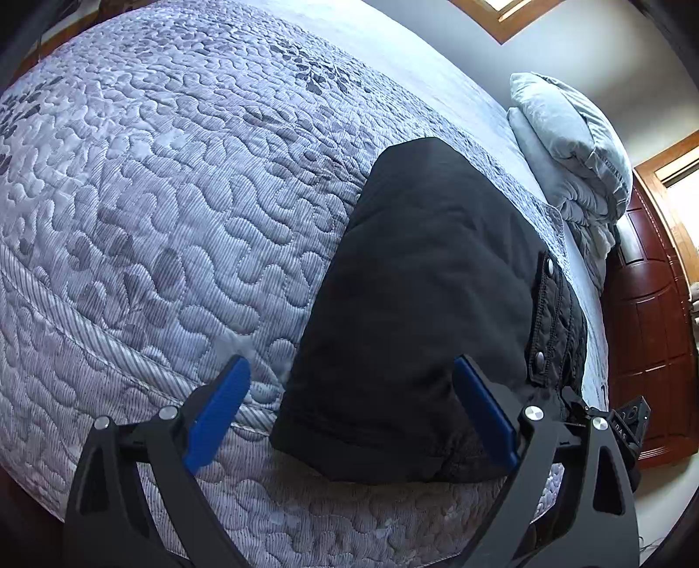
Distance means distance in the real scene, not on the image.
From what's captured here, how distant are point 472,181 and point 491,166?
0.477m

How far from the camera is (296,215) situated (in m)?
0.191

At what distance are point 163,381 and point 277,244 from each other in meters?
0.114

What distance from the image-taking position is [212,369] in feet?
0.431

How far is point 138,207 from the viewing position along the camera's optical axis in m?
0.125

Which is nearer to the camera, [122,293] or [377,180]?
[122,293]

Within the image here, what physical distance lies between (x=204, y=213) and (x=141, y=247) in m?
0.048

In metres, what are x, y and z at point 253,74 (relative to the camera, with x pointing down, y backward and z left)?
(-0.249, -0.223, 0.114)

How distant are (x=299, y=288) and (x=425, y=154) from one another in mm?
138

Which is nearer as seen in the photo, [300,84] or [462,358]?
[462,358]

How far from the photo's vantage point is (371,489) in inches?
6.14

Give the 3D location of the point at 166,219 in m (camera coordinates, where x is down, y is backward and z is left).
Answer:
(-0.043, -0.135, 0.116)

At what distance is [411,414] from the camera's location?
0.114 metres

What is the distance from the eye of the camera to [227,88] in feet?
0.641

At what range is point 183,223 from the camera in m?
0.141

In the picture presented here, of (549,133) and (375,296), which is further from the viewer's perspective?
(549,133)

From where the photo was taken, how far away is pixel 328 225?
204mm

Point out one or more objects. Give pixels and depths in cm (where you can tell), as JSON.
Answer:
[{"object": "dark wooden door", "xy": [647, 328]}, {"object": "bed", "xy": [153, 197], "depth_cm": 13.3}, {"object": "quilted part carrying metal snaps", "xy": [541, 359]}, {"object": "black pants", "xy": [415, 284], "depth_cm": 13.5}, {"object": "pale folded blanket", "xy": [568, 144]}]
